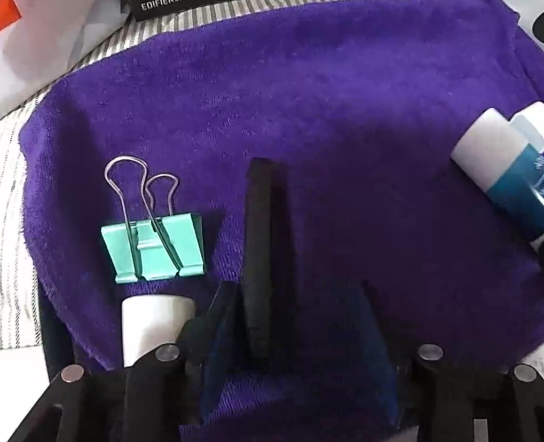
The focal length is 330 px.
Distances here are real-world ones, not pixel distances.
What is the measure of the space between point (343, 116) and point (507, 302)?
129 mm

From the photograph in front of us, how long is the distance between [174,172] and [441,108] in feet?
0.517

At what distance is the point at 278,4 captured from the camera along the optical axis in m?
0.234

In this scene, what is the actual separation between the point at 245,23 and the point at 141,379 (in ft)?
0.591

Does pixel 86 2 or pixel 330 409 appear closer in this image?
pixel 330 409

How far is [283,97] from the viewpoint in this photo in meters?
0.175

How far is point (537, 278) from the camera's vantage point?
0.399 ft

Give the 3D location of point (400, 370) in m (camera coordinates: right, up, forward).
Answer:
(0.030, -0.037, 0.069)

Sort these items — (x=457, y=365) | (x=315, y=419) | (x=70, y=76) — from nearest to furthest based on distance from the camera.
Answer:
(x=457, y=365) < (x=315, y=419) < (x=70, y=76)

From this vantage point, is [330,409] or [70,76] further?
[70,76]

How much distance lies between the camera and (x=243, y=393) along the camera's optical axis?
0.113 m

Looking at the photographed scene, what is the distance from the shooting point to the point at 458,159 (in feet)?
0.457

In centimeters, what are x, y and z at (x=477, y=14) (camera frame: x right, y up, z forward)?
(15.6, 16.0, 17.9)

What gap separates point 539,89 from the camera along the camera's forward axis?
16.7cm

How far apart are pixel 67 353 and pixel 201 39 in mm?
169

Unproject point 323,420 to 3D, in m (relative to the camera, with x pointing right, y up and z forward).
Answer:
(0.018, -0.076, 0.107)

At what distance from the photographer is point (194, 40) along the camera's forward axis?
0.162m

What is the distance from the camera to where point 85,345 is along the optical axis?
0.104 metres

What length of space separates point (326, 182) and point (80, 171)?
0.122 metres

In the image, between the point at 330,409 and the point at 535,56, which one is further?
the point at 535,56

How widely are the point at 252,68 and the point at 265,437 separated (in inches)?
7.40

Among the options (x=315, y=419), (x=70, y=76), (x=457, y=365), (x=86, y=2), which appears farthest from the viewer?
(x=86, y=2)

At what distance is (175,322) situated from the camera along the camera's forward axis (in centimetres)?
10.5
